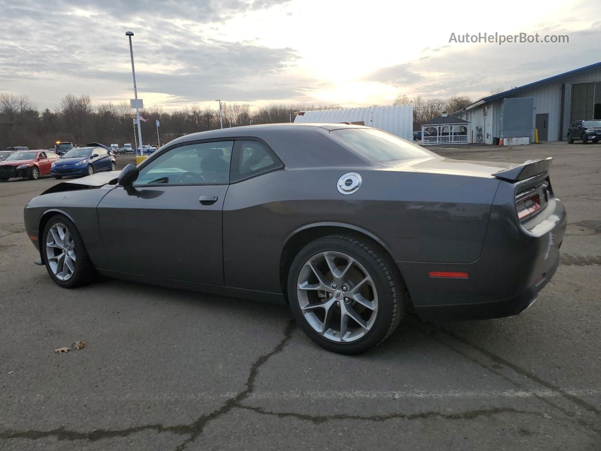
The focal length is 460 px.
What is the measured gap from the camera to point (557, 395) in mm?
2461

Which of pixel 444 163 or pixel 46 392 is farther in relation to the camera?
pixel 444 163

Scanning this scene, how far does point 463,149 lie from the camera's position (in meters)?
34.7

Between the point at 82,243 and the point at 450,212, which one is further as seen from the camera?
the point at 82,243

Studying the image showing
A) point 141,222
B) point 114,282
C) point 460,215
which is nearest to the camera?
point 460,215

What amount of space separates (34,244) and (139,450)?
3.51 metres

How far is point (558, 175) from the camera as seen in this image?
13016mm

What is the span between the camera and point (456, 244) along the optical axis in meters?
2.59

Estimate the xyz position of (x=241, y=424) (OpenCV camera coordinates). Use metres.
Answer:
(-0.30, 1.00, 2.33)

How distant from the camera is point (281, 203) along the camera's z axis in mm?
3145

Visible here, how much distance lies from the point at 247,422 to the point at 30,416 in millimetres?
1179

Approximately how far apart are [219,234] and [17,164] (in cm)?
2284

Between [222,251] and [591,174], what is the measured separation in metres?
12.7

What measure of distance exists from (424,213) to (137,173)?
2.59 m

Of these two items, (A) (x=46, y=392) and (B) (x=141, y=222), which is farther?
(B) (x=141, y=222)

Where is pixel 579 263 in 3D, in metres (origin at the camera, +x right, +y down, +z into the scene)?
(2.88, 0.40, 4.79)

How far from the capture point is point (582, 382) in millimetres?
2572

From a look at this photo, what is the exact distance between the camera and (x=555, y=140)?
38375mm

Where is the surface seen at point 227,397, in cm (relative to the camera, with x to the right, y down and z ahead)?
(-41, 96, 259)

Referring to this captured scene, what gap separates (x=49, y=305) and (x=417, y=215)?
341cm

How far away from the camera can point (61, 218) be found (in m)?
4.57

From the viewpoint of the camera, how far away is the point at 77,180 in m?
4.84

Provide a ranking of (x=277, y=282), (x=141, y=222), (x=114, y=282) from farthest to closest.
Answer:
(x=114, y=282) → (x=141, y=222) → (x=277, y=282)
